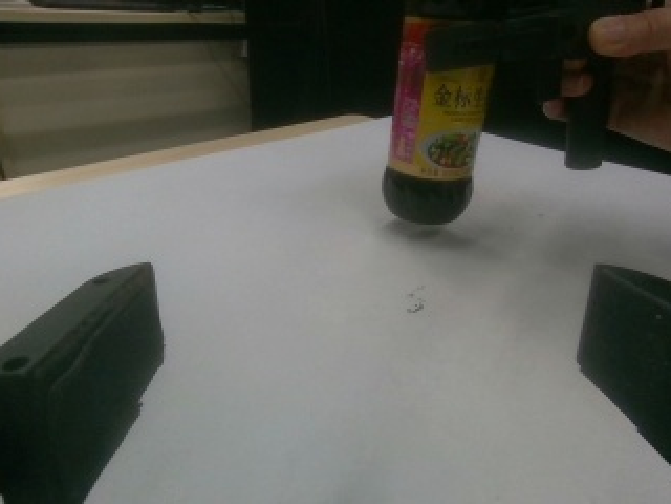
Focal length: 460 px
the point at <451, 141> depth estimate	292 millimetres
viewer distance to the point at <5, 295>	247 millimetres
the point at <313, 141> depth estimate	553 millimetres
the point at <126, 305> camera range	77 millimetres
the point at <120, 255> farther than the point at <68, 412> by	233 millimetres
